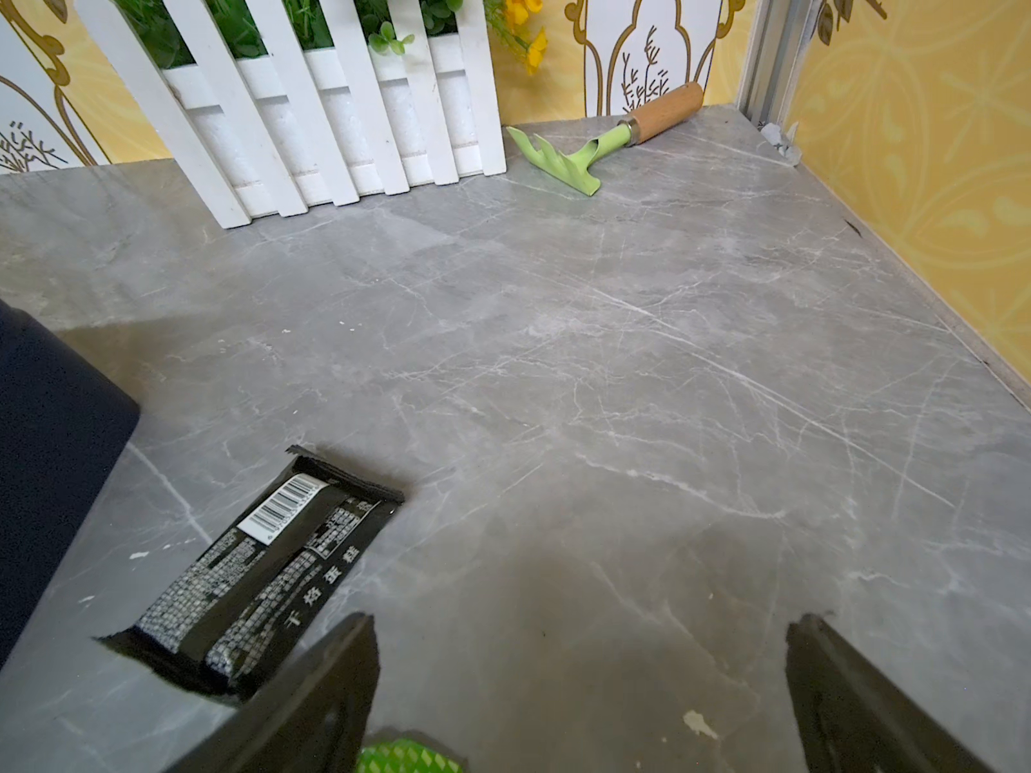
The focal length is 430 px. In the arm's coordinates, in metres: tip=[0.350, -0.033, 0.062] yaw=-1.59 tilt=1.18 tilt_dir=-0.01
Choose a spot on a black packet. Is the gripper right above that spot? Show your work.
Black packet: pixel (220, 629)
Spot straight below the gripper: (573, 684)
Error right in the image ≈ -0.106 m
Error up in the image ≈ 0.008 m
Image right, in the arm's axes = (cos(yaw), sin(yaw)) = (cos(-1.59), sin(-1.59)) = (-0.019, -1.000)
Image up, in the arm's axes = (-sin(yaw), cos(yaw)) = (1.000, -0.019)
Move = error right × image right + error up × image up = -0.106 × (-0.019, -1.000) + 0.008 × (1.000, -0.019) = (0.010, 0.106) m
New position = tip + move = (0.350, -0.033) + (0.010, 0.106) = (0.360, 0.073) m
Distance to move = √(0.010² + 0.106²) = 0.106 m
Lined up (within 0.02 m)? 0.106 ≥ 0.02, so no
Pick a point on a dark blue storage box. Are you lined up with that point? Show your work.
Dark blue storage box: pixel (52, 438)
Spot straight below the gripper: (573, 684)
Error right in the image ≈ -0.200 m
Error up in the image ≈ 0.069 m
Image right, in the arm's axes = (cos(yaw), sin(yaw)) = (cos(-1.59), sin(-1.59)) = (-0.019, -1.000)
Image up, in the arm's axes = (-sin(yaw), cos(yaw)) = (1.000, -0.019)
Move = error right × image right + error up × image up = -0.200 × (-0.019, -1.000) + 0.069 × (1.000, -0.019) = (0.073, 0.199) m
New position = tip + move = (0.350, -0.033) + (0.073, 0.199) = (0.423, 0.166) m
Distance to move = √(0.073² + 0.199²) = 0.212 m
Lined up (within 0.02 m)? 0.212 ≥ 0.02, so no
